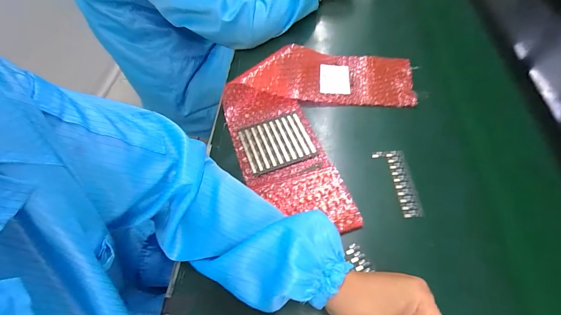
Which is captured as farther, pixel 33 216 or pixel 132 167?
pixel 132 167

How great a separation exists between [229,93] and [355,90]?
20.7 centimetres

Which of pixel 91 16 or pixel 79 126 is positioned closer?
pixel 79 126

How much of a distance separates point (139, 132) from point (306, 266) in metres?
0.210

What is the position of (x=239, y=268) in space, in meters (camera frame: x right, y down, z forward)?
(-0.038, 0.103, 0.258)

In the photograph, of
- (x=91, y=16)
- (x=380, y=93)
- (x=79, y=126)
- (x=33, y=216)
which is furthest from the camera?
(x=91, y=16)

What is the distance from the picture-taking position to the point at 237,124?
1.444 ft

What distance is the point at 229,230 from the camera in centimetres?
27.5

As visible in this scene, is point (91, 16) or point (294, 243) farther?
point (91, 16)

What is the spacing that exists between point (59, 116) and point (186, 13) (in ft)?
1.173

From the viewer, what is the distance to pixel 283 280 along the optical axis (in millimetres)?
232

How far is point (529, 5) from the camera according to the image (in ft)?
3.011

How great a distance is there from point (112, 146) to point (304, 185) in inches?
8.74

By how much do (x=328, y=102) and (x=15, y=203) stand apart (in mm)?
388

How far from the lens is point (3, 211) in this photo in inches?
6.99

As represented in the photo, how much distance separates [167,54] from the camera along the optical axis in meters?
0.670

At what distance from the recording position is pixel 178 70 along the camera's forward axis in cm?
68.1

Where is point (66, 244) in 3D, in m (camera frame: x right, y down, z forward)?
(-0.163, 0.066, 0.212)

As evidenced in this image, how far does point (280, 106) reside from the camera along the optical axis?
0.453 meters

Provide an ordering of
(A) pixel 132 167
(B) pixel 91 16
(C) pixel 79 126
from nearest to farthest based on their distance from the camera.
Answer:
(C) pixel 79 126 → (A) pixel 132 167 → (B) pixel 91 16

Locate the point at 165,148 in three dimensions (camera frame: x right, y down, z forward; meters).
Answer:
(-0.125, -0.010, 0.303)

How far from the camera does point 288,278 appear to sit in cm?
22.9

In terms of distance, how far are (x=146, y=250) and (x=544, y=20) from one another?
1.304m
